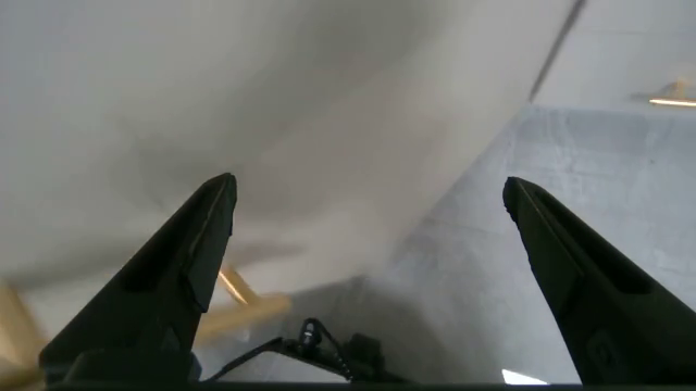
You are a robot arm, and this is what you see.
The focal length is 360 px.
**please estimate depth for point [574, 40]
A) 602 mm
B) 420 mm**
B

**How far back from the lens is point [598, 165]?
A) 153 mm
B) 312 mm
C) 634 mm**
C

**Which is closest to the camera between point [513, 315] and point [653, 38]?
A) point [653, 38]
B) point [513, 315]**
A

